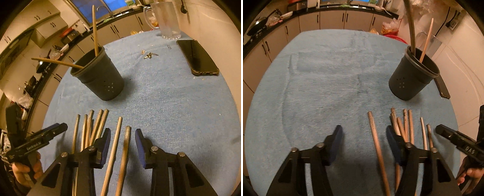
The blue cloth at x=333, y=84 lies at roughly 178 millimeters from the camera.
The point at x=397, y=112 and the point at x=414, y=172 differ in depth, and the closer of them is the point at x=414, y=172.
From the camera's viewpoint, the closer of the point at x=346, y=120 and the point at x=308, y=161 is the point at x=308, y=161.
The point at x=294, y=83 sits 159 millimeters from the camera.
